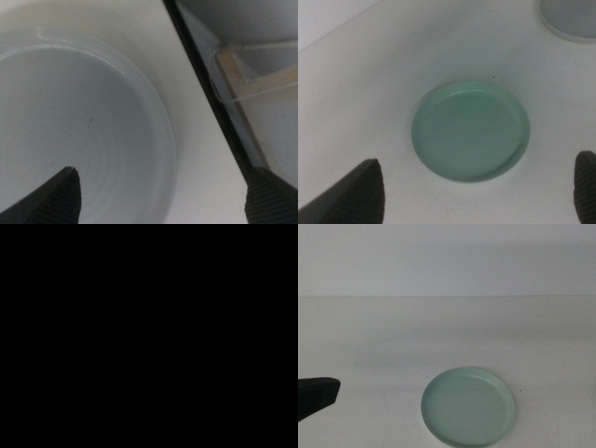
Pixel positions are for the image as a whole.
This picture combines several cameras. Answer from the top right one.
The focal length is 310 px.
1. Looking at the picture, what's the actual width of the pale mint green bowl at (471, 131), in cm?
Approx. 18.9 centimeters.
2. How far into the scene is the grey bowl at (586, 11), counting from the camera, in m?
Approx. 0.675 meters.
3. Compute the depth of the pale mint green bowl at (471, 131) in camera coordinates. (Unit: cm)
Approx. 51.5 centimeters.
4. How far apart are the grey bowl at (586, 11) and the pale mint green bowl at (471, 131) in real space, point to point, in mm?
Approx. 379 millimeters.
